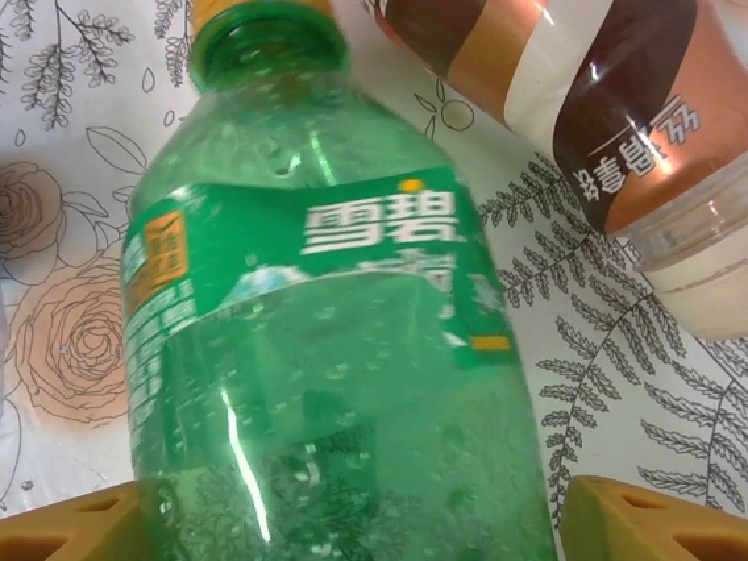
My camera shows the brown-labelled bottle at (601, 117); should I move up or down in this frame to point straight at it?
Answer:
Up.
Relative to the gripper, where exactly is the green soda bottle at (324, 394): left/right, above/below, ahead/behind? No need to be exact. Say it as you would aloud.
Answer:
One centimetre left, then four centimetres up, then two centimetres back.
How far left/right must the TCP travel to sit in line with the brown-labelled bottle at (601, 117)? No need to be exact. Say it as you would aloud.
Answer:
Four centimetres right.
